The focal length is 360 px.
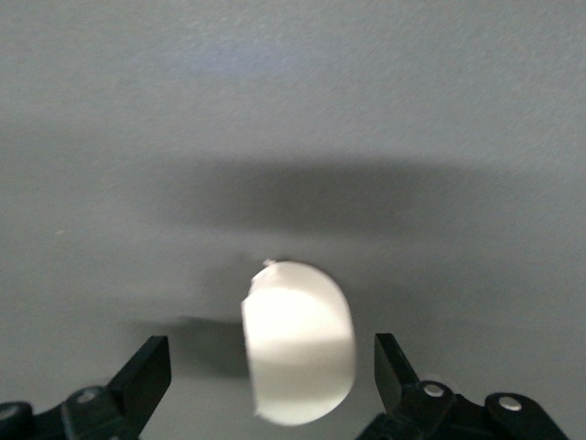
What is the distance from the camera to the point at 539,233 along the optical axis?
0.153 metres

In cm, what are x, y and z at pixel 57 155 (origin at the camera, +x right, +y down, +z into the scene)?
(-9.7, -2.8, 14.3)

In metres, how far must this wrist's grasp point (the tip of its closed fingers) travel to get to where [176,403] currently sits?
0.061

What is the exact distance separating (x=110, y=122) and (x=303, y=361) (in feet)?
0.393

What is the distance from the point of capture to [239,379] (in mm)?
176

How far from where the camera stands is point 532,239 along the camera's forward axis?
6.04 inches

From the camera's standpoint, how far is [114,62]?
133mm

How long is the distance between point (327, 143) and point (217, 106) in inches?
1.78

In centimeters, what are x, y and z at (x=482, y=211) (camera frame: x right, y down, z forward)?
(7.9, -0.5, 15.0)

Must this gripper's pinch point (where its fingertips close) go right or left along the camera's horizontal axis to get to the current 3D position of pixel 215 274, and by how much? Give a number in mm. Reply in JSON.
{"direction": "left", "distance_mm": 26}

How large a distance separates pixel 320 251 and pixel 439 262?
0.176 feet

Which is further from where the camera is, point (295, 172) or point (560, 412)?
point (560, 412)

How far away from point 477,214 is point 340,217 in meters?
0.059

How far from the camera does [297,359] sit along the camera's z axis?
0.443 ft

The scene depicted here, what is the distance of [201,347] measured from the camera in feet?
0.559

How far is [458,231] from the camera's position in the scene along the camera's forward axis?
153 mm

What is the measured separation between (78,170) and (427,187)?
14.4cm

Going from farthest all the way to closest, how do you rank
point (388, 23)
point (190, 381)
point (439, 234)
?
point (190, 381)
point (439, 234)
point (388, 23)

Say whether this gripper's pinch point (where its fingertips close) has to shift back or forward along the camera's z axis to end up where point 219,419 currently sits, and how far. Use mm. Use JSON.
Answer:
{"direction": "forward", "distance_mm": 19}

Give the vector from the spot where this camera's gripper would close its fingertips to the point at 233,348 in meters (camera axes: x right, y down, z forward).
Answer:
(-0.020, -0.002, 0.006)

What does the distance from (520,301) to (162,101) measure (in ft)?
0.585

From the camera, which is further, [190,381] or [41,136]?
[190,381]

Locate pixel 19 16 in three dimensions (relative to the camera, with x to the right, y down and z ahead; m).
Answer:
(-0.100, -0.075, 0.128)

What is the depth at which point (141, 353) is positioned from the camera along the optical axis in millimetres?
134

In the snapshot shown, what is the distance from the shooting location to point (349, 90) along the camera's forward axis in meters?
0.136

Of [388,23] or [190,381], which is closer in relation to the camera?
[388,23]

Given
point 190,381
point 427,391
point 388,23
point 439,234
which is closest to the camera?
point 427,391
